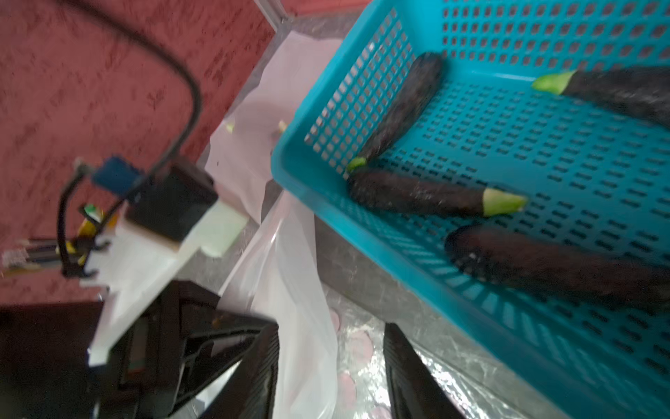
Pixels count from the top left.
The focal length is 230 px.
From the viewpoint of this photo, the point at (149,397) is 10.5 cm away.
The range from the camera to the point at (422,156) is 26.7 cm.
Relative to the camera, the point at (444,199) sits at a depth of 21.5 cm.
The point at (204,196) is at a depth of 11.1 cm.
The distance from the point at (149,397) to the point at (157,89) is 57.9 cm.
